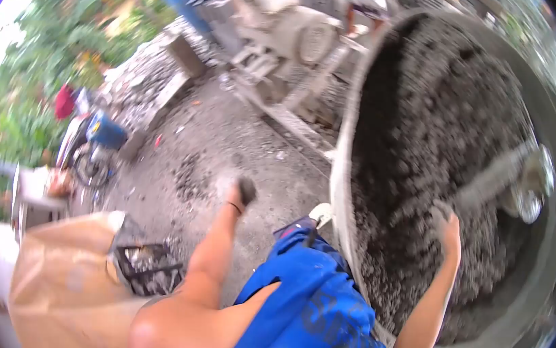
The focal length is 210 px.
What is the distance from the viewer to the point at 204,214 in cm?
168.1

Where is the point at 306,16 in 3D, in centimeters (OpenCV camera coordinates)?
(10.9, -58.7, 62.2)

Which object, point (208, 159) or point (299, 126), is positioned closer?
point (299, 126)

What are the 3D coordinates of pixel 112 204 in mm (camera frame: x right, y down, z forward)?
(-2014, 367, 1971)

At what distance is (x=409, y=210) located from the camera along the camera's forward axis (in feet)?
1.676

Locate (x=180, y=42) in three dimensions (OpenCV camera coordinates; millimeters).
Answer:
(-847, -1153, 1439)

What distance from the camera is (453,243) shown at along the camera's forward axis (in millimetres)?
315

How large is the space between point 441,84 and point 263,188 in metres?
1.347

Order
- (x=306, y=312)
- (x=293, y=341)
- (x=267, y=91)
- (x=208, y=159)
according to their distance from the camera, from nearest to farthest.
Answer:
(x=293, y=341) → (x=306, y=312) → (x=267, y=91) → (x=208, y=159)

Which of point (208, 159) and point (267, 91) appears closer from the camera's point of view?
point (267, 91)

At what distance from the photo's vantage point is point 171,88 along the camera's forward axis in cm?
190.8

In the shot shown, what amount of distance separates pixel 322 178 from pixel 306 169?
0.136m

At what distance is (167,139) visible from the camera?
1929 millimetres

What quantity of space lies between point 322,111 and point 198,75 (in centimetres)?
143.2

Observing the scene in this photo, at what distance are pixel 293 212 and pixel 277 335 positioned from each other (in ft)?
4.362

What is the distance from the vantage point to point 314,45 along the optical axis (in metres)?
0.751

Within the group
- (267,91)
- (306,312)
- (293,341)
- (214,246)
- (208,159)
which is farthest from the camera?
(208,159)

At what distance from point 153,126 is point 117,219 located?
1.341 m

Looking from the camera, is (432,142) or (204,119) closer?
(432,142)

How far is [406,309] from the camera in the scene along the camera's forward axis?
49.9 cm

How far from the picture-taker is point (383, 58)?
52.3cm

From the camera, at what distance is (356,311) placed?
10.42 inches

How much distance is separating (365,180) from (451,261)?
0.357 m
